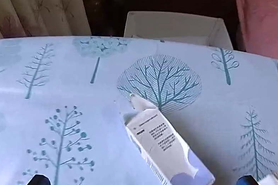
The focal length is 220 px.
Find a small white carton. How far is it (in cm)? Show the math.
Position in the image: (166, 152)
Endpoints: (147, 160), (179, 134)
Size in pixels = sqrt((179 - 147)**2 + (160 - 134)**2) = 41 px
Real size ~ 3.7 cm
Distance = focal length * real size / size in pixels = 220 * 3.7 / 41 = 19.9 cm
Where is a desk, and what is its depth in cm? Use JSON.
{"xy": [6, 124], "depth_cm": 23.2}
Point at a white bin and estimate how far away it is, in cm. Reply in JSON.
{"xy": [177, 28], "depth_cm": 65.7}
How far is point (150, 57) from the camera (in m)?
0.278
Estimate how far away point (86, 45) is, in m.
0.288
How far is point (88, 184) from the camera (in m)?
0.203
